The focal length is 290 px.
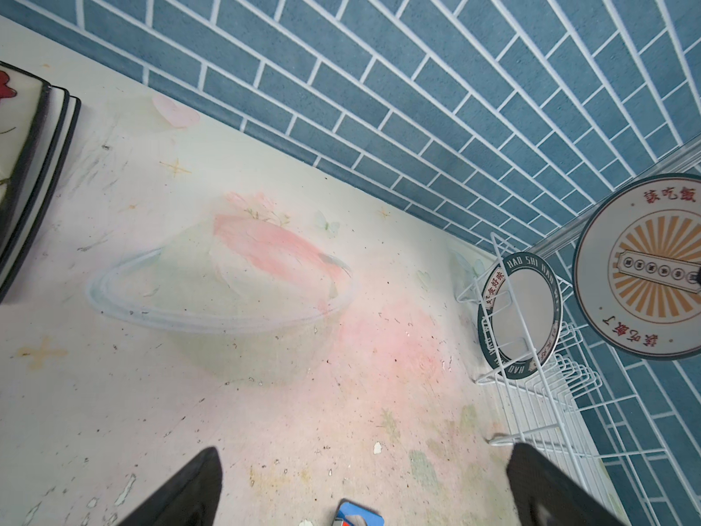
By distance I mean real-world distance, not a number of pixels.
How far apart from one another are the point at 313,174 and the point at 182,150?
7.39 inches

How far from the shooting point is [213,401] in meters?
0.247

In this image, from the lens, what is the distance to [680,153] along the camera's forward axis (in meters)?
0.586

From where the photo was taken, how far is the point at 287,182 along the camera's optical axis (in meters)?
0.451

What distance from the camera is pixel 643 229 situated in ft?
1.107

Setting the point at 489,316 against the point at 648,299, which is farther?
the point at 489,316

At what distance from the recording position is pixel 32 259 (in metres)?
0.240

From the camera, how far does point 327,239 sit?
431 millimetres

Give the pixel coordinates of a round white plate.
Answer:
[665,264]

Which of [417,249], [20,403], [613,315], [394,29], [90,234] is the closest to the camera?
[20,403]

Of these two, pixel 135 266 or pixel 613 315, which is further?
pixel 613 315

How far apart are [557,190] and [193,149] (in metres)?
0.700

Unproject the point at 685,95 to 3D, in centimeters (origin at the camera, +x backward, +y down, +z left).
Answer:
(-50.7, -26.9, -57.9)

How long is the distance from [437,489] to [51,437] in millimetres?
342

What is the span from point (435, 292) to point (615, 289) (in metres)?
0.244

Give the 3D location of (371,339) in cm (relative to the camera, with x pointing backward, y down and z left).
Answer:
(-37.6, 9.4, -2.8)

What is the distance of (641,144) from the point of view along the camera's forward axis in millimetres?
574

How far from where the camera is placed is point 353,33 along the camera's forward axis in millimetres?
402
